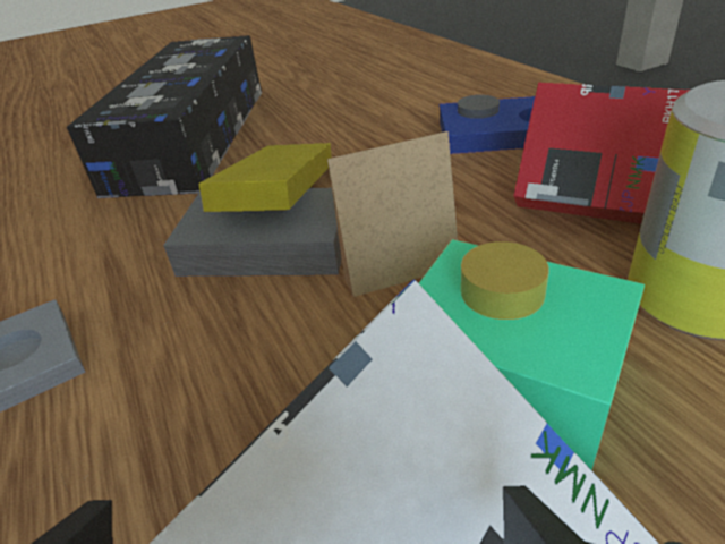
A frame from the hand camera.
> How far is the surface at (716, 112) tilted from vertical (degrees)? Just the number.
90
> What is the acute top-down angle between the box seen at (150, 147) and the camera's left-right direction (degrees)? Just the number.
86
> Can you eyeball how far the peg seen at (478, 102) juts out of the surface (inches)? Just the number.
0.3
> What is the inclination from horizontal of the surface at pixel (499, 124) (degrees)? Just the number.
0
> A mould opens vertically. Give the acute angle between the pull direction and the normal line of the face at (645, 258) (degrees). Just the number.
90
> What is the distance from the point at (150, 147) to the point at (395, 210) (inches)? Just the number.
9.1
